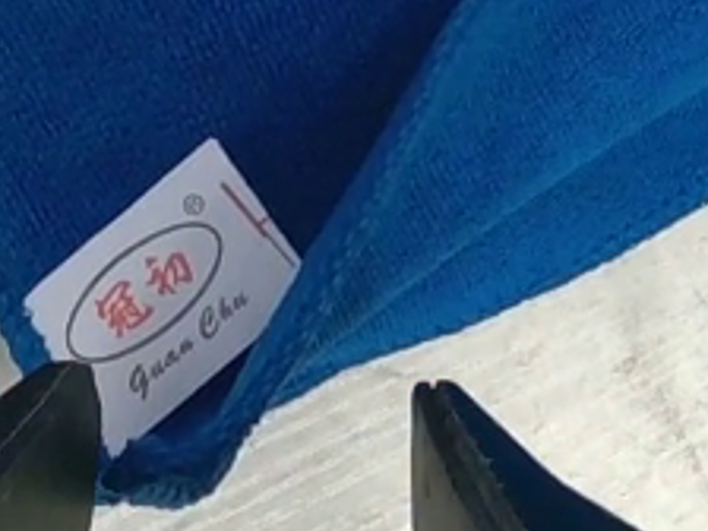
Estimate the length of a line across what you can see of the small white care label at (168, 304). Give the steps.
Real size ≈ 2.4 cm
Endpoints: (106, 229), (221, 367)
Size in pixels = √((221 − 106)² + (367 − 229)²) = 180 px
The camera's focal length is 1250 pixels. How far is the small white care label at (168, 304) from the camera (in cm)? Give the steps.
Depth = focal length × real size ÷ size in pixels = 1250 × 2.4 ÷ 180 = 16.7 cm
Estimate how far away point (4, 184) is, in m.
0.163
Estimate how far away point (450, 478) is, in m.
0.110
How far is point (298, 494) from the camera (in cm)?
20.8
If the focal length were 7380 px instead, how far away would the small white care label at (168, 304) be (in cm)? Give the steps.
Depth = focal length × real size ÷ size in pixels = 7380 × 2.4 ÷ 180 = 98.4 cm
